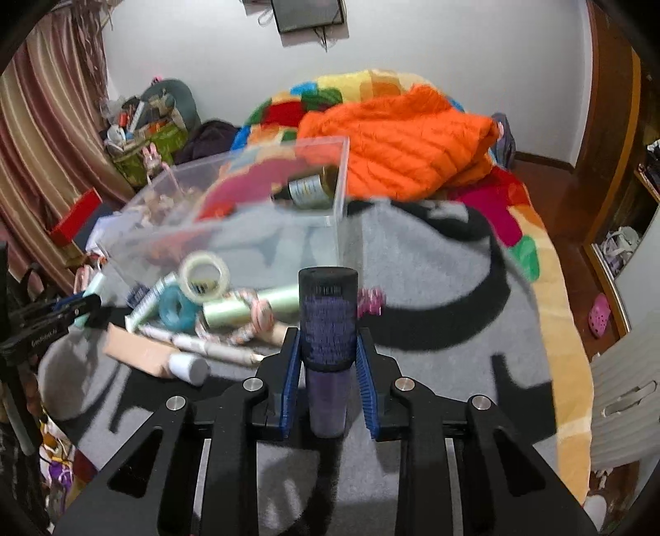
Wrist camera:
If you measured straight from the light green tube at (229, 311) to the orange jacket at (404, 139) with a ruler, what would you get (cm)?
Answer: Roughly 44.4 cm
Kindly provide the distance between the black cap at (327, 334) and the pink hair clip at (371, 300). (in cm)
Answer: Roughly 9.5 cm
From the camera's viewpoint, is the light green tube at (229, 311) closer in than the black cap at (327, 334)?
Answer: No
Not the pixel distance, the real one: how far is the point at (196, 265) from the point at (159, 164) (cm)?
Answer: Roughly 117.3 cm
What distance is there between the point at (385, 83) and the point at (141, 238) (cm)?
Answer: Roughly 84.7 cm
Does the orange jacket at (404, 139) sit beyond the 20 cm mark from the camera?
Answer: Yes
